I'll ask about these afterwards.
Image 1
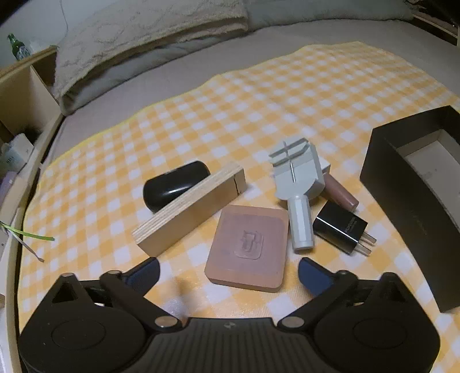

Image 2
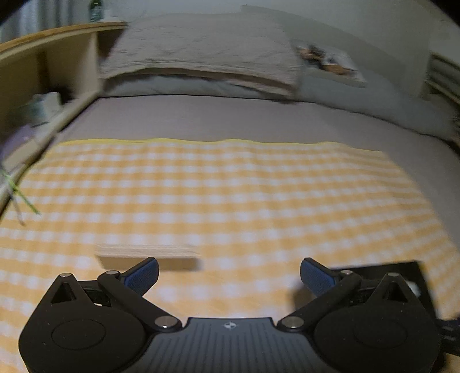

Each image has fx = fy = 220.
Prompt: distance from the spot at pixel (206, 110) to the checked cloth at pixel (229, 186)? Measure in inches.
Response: 13.9 inches

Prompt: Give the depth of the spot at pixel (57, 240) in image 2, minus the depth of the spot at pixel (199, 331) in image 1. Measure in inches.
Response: 7.2 inches

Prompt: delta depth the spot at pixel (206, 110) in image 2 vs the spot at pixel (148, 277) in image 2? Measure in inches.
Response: 19.0 inches

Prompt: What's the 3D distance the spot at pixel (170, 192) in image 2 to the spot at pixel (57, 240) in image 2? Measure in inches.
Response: 8.0 inches

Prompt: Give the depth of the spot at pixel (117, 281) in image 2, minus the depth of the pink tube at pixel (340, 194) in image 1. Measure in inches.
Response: -3.9 inches

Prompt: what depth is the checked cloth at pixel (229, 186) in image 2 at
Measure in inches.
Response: 15.0 inches

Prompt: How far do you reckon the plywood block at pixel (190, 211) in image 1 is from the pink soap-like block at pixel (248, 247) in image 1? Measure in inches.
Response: 2.5 inches

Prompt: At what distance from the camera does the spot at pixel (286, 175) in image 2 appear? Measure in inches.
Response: 16.5 inches

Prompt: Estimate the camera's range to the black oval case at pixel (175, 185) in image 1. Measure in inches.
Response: 8.5 inches

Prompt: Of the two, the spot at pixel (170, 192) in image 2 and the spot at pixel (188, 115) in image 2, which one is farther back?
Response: the spot at pixel (188, 115) in image 2

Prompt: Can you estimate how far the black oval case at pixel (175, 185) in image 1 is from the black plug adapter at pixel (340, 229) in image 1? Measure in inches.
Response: 6.5 inches

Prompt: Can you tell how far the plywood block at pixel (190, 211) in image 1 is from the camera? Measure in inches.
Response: 7.7 inches

